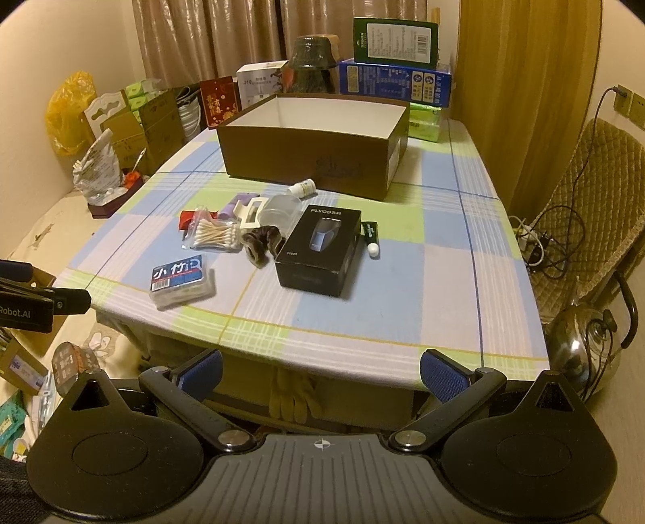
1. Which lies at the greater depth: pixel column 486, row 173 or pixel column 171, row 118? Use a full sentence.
Comparing how far pixel column 486, row 173 and pixel column 171, row 118 are from the camera, the farther is pixel column 171, row 118.
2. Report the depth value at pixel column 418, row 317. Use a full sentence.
The distance from the camera to pixel column 418, row 317 is 13.2in.
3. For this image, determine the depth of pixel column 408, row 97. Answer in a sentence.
The distance between the camera and pixel column 408, row 97 comes out to 24.2in.
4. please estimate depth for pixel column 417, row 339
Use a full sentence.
The distance between the lens and pixel column 417, row 339 is 12.3in.
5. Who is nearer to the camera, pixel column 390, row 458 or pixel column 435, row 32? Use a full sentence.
Between pixel column 390, row 458 and pixel column 435, row 32, the one more in the foreground is pixel column 390, row 458.
